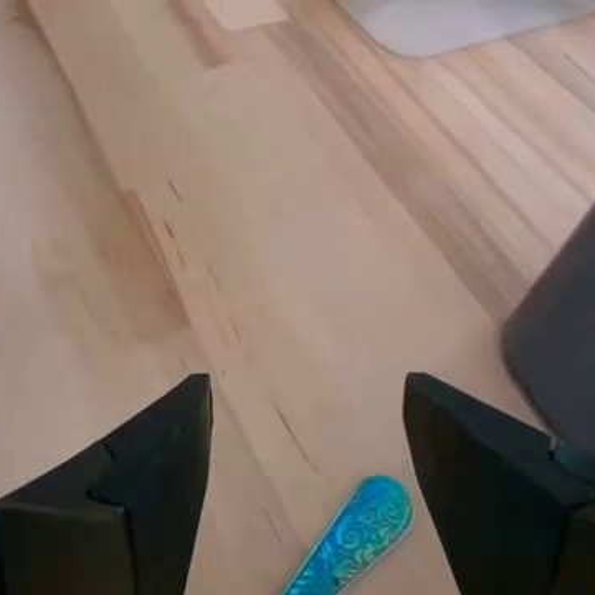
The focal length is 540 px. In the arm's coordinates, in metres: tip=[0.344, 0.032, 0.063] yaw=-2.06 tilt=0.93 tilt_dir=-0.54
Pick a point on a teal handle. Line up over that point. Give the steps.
Teal handle: at (371, 526)
Spot straight below the gripper: (280, 490)
Gap right in the image ~ 0.029 m
Gap up in the image ~ -0.012 m
Image right, in the arm's axes = (cos(yaw), sin(yaw)) = (cos(-2.06), sin(-2.06)) = (-0.470, -0.883)
Image up, in the arm's axes = (-sin(yaw), cos(yaw)) = (0.883, -0.470)
Move = gap right * image right + gap up * image up = 0.029 * (-0.470, -0.883) + (-0.012) * (0.883, -0.470) = (-0.024, -0.020) m
Goal = tip + move = (0.344, 0.032) + (-0.024, -0.020) = (0.320, 0.012) m
Length of the move = sqrt((-0.024)**2 + (-0.020)**2) = 0.031 m
Lined up before the move (within 0.02 m)? 0.031 >= 0.02, so no
